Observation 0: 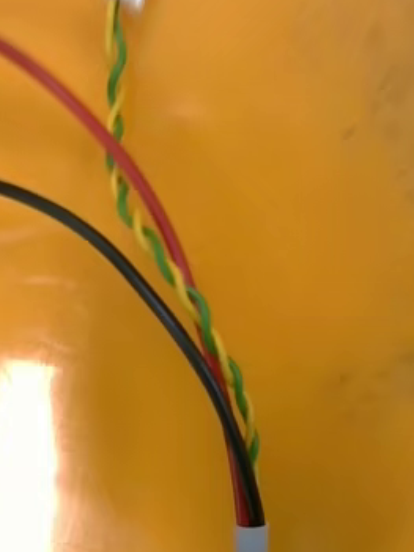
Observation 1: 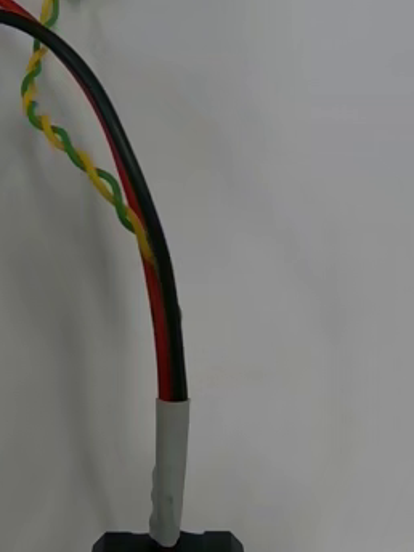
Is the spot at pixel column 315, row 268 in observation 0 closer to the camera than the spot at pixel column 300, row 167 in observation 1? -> Yes.
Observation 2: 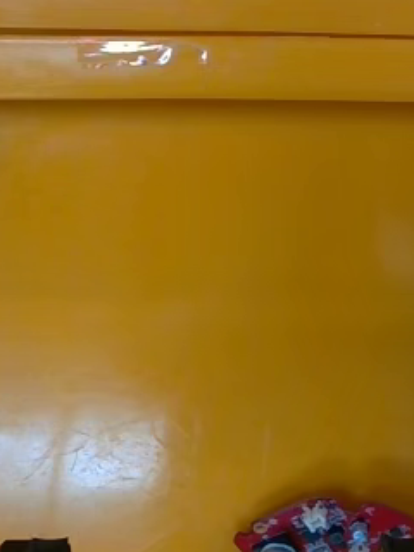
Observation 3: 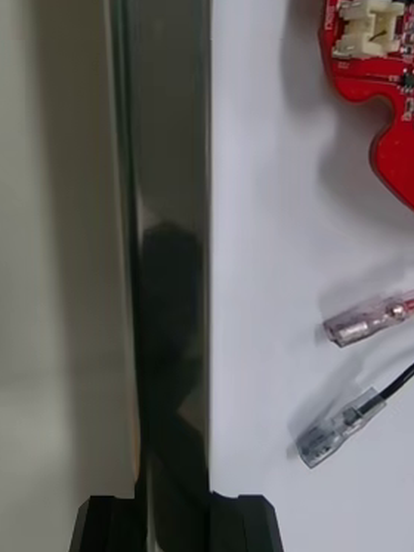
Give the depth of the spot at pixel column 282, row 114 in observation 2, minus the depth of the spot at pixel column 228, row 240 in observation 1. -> 3.9 in.
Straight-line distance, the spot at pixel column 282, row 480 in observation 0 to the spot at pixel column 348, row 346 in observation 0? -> 1.1 in.
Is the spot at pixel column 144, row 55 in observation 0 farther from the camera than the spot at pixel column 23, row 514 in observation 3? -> No.
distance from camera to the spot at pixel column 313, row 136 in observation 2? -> 9.1 in.
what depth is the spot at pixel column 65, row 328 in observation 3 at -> 4.3 in.
